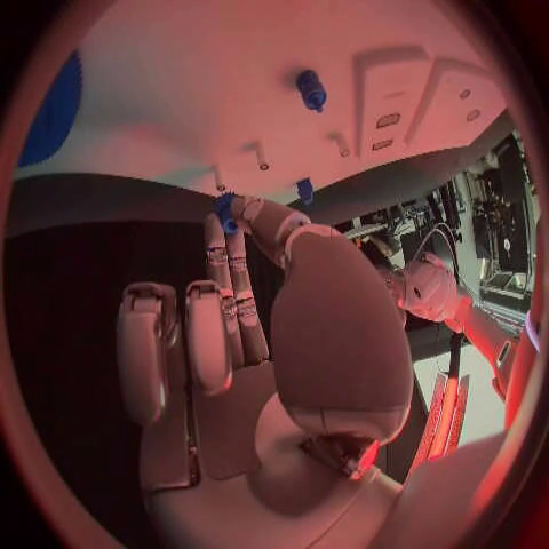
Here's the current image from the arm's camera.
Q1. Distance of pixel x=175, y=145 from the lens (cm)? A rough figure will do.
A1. Approximately 9cm.

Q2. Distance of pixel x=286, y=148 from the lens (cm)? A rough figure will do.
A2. Approximately 13cm.

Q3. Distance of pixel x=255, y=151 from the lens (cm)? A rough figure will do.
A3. Approximately 12cm.

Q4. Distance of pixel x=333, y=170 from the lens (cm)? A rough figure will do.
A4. Approximately 18cm.

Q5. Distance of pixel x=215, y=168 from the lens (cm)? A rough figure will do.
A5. Approximately 13cm.

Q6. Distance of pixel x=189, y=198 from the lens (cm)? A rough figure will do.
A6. Approximately 17cm.

